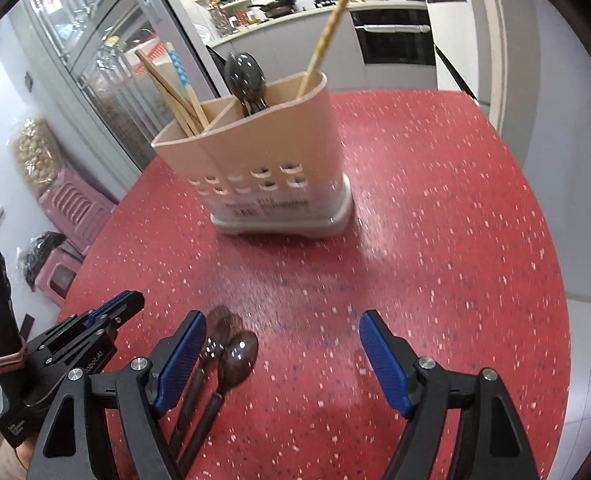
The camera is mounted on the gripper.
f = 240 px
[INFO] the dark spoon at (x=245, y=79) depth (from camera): 176 mm.
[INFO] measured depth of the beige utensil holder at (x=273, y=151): 161 mm.
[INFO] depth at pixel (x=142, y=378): 61 mm.
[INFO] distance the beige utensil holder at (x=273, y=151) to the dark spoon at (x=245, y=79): 85 mm.
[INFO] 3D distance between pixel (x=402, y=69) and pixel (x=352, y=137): 1639 mm.
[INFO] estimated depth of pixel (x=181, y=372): 78 mm.
